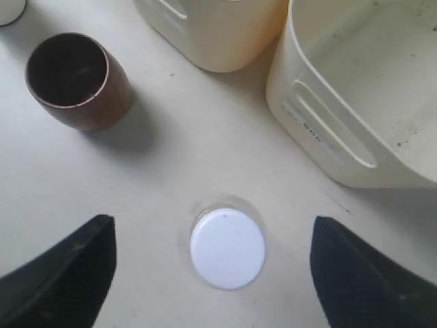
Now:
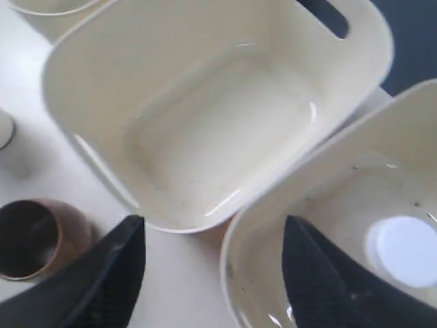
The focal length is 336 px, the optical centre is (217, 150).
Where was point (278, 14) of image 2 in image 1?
out of view
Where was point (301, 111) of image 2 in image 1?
out of view
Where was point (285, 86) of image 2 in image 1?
out of view
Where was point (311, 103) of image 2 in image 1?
out of view
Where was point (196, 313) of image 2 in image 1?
[244, 145]
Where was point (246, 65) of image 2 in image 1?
out of view
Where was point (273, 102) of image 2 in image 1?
out of view
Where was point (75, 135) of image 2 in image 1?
out of view
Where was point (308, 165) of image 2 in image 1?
out of view
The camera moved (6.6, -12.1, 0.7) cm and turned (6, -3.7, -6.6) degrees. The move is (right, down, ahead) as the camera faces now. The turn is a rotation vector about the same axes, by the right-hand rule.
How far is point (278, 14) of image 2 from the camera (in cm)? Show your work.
In image 1: out of view, so can't triangulate
Depth by eye ≈ 35.2 cm
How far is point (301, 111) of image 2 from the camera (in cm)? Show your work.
In image 1: out of view, so can't triangulate
Depth by eye ≈ 38.2 cm
